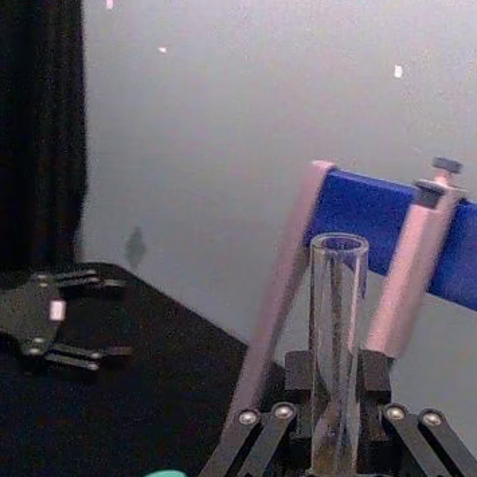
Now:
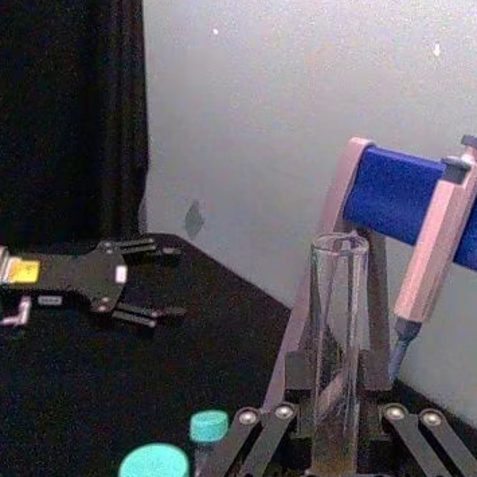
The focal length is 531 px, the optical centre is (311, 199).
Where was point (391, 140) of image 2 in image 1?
[351, 165]
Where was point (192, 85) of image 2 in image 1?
[136, 105]
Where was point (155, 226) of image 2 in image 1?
[93, 256]
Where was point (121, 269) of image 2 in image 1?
[57, 305]
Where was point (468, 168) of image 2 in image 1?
[441, 192]
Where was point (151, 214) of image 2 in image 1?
[87, 243]
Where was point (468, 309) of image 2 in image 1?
[432, 339]
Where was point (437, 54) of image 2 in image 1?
[398, 76]
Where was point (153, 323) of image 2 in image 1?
[95, 365]
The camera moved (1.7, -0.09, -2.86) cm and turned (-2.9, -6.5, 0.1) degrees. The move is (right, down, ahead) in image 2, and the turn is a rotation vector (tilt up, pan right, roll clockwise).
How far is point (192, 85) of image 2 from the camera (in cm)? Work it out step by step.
In image 1: (136, 105)
Lens distortion: small
With the camera's turn undone = (136, 105) rotated by (2.9, 6.5, -0.1) degrees = (199, 81)
Shift in x = 199 - 192 = 7 px, too small to triangulate
Estimated depth ≈ 91.6 cm
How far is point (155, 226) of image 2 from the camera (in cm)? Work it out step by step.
In image 1: (93, 256)
Lens distortion: small
With the camera's turn undone = (93, 256) rotated by (2.9, 6.5, -0.1) degrees = (161, 228)
Shift in x = 161 - 155 = 6 px, too small to triangulate
Estimated depth ≈ 108.8 cm
